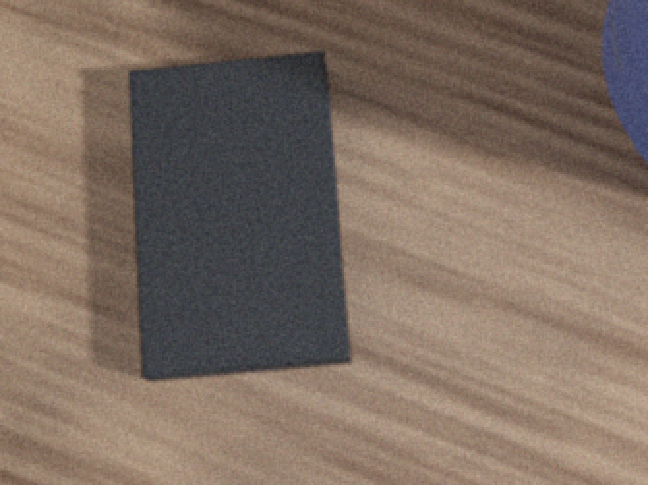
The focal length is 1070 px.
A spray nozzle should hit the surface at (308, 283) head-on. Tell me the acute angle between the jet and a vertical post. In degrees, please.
about 0°
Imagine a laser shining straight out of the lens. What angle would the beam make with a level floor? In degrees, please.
about 77°
